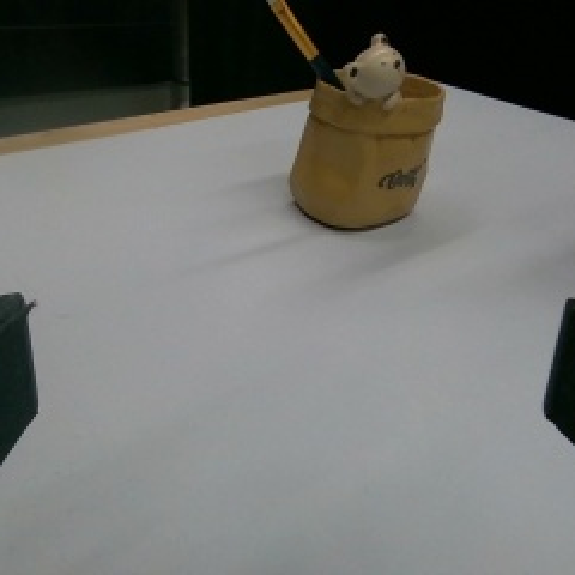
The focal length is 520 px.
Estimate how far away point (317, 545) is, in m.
0.154
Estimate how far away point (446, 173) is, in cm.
40.3
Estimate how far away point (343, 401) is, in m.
0.203
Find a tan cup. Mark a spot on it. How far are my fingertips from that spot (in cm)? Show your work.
Where the fingertips would meet: at (282, 322), depth ≈ 11.4 cm
Tan cup: at (358, 173), depth ≈ 29.3 cm
Forward = object depth - fingertip depth = 29.3 - 11.4 = 17.9 cm
Right of the fingertips ≈ 5.8 cm
Down from the fingertips ≈ -7.2 cm
Straight-line distance = √(forward² + right² + down²) = √(17.9² + 5.8² + (-7.2)²) = 20.1 cm
